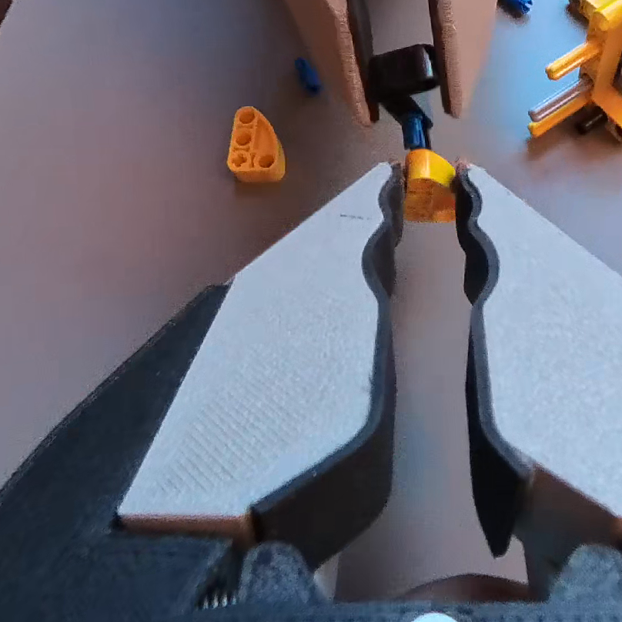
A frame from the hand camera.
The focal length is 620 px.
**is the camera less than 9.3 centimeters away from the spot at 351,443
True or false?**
True.

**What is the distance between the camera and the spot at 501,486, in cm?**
Approximately 7.3 centimeters.

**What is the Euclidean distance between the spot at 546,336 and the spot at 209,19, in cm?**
The distance is about 18.8 centimeters.

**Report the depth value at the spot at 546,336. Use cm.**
8.3 centimeters or so.

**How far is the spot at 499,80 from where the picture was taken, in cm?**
The depth is 18.4 centimeters.

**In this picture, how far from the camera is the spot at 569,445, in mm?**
69 millimeters.

